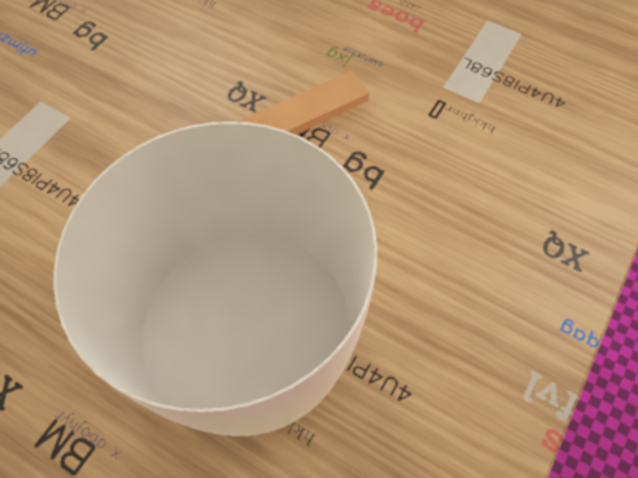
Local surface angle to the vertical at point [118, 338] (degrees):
6
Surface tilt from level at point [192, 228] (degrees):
83
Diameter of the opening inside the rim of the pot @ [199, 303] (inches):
5.6
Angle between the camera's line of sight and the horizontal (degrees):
62
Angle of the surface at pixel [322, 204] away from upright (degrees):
4
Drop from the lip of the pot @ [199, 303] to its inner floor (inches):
4.3
